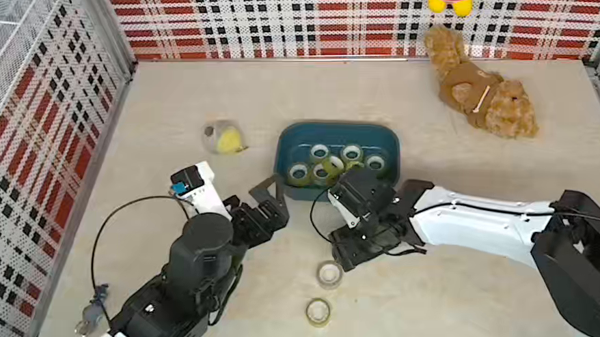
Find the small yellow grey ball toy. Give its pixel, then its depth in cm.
(227, 137), 102.8 cm
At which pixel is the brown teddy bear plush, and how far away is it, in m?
(492, 103), 1.043 m
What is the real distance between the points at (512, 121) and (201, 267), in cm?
68.9
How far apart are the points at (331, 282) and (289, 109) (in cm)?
42.1
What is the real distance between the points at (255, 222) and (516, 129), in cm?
58.6
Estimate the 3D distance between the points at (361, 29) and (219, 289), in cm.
79.3
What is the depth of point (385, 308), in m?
0.869
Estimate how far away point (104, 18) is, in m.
1.135
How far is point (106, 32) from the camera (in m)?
1.156
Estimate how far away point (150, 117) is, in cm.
114.4
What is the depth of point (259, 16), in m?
1.201
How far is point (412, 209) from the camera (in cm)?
64.0
